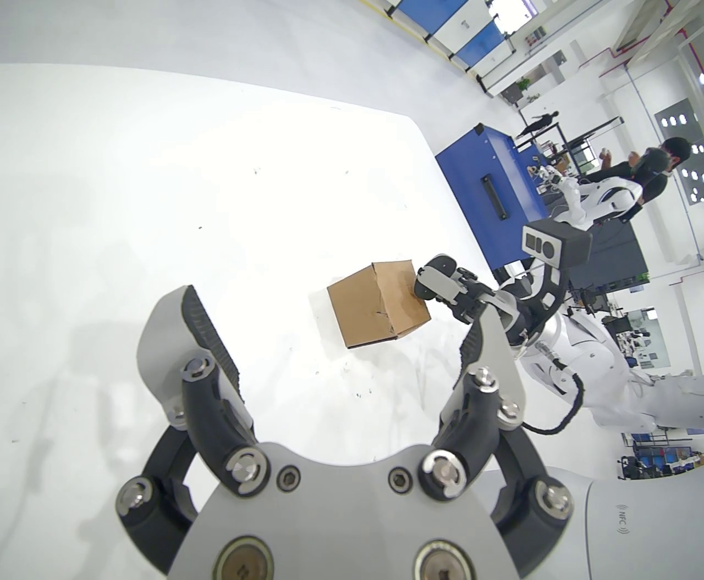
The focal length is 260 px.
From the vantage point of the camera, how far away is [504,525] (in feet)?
0.205

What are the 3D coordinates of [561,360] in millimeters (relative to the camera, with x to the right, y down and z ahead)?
(271, 79, 312)

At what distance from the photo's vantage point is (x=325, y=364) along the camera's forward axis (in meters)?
0.302

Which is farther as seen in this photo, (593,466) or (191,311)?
(593,466)

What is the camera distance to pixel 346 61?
6.961 feet

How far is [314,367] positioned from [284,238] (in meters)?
0.156

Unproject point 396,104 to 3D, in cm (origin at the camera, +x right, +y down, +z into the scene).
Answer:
(52.3, -186.3, 248.0)

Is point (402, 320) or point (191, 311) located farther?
point (402, 320)

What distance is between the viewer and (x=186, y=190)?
25.5 cm

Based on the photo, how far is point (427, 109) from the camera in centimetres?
303.0

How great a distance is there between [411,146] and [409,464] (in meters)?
0.762

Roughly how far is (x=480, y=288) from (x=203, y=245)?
0.293 m

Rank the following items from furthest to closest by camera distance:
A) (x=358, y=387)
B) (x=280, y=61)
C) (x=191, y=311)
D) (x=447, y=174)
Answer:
(x=280, y=61) → (x=447, y=174) → (x=358, y=387) → (x=191, y=311)

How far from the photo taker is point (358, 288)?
0.302 metres

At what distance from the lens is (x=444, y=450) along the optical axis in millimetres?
68

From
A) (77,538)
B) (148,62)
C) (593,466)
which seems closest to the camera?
(77,538)

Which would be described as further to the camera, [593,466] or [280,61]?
[593,466]

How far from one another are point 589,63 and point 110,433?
7778mm

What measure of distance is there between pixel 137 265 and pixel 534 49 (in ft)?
22.969

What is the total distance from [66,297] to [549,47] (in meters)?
7.012

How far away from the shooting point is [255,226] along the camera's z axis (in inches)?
11.68

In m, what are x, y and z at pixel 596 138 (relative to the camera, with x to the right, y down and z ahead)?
(4.508, -2.803, 4.271)

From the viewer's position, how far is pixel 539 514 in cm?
6.1
